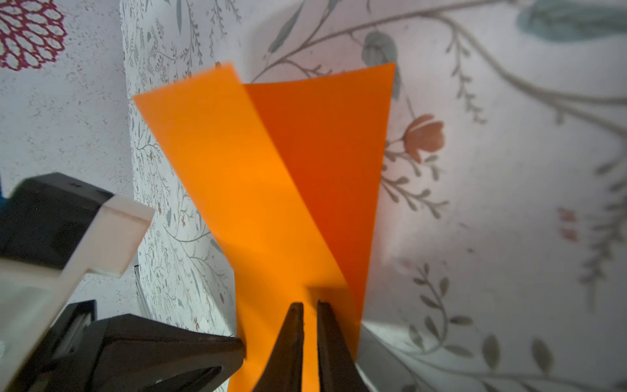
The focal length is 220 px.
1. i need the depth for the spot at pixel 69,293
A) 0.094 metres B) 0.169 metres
A
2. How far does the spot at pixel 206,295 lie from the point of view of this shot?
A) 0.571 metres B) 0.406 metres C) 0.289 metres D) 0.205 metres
D
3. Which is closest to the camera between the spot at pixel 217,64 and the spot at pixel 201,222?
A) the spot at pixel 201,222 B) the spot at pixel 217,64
B
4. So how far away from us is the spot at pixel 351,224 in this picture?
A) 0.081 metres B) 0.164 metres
A
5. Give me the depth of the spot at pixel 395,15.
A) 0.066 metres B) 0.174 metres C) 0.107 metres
A
